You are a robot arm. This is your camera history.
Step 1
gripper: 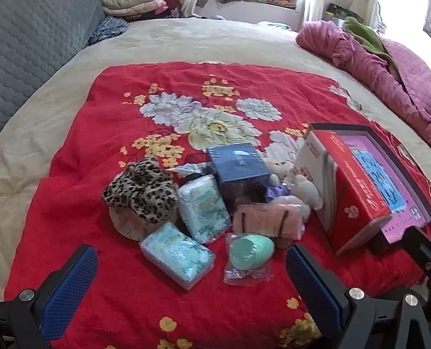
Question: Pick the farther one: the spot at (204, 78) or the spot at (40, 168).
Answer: the spot at (204, 78)

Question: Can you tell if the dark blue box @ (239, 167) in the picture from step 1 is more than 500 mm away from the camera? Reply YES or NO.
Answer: NO

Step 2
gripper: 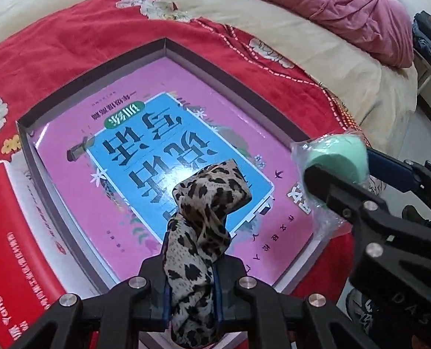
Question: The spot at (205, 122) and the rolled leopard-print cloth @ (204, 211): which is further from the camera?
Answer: the spot at (205, 122)

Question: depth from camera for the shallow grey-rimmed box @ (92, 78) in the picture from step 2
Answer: about 232 mm

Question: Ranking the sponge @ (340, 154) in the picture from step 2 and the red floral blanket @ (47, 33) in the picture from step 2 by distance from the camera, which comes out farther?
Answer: the red floral blanket

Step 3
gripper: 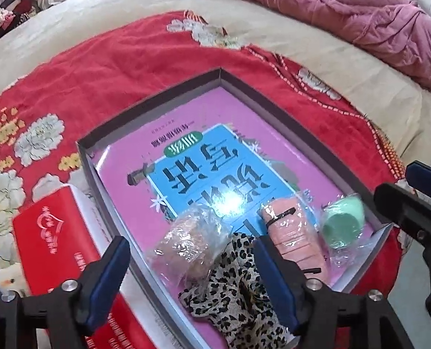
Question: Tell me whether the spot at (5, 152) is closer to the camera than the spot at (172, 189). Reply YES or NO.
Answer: NO

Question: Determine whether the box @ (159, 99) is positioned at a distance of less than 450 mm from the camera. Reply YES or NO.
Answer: YES

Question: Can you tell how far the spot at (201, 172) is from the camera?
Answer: about 250 mm

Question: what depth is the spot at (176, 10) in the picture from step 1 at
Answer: about 2040 mm

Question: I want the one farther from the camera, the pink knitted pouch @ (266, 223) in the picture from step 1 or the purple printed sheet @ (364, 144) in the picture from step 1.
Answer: the purple printed sheet

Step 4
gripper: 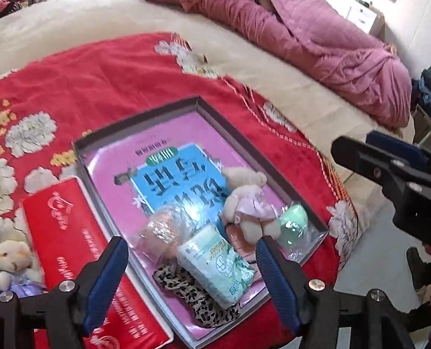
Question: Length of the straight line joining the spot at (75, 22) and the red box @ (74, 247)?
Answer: about 923 mm

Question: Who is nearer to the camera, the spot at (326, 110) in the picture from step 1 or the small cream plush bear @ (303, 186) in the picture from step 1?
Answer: the small cream plush bear @ (303, 186) in the picture from step 1

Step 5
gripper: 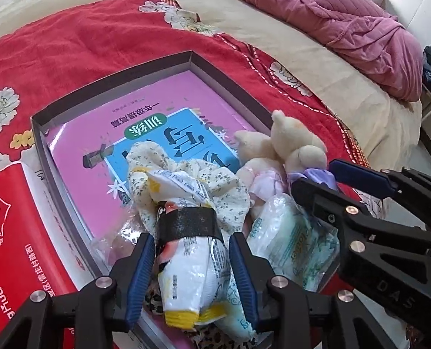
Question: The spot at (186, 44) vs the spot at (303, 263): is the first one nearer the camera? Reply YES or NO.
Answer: NO

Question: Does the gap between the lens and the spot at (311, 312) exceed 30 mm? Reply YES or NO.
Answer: YES

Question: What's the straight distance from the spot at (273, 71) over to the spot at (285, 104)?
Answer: about 86 mm

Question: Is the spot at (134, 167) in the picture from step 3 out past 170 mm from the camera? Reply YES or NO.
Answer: YES

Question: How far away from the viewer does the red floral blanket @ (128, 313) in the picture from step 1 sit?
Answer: about 206 mm

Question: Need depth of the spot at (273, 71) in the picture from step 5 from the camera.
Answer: about 353 mm

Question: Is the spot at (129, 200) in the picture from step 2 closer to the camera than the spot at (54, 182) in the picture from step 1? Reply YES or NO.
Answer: YES

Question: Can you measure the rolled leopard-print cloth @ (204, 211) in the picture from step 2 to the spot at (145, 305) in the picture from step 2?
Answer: about 43 mm

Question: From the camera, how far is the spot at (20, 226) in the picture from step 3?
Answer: about 128 mm

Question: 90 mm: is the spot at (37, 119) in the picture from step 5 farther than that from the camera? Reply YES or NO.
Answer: YES

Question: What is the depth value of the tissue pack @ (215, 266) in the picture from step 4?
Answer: about 203 mm

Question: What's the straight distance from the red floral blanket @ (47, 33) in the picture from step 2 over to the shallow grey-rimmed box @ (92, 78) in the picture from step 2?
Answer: about 269 mm

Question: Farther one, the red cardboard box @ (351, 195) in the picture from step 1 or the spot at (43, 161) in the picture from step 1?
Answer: the spot at (43, 161) in the picture from step 1

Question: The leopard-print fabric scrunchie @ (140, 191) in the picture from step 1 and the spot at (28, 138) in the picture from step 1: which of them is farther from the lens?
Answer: the spot at (28, 138) in the picture from step 1

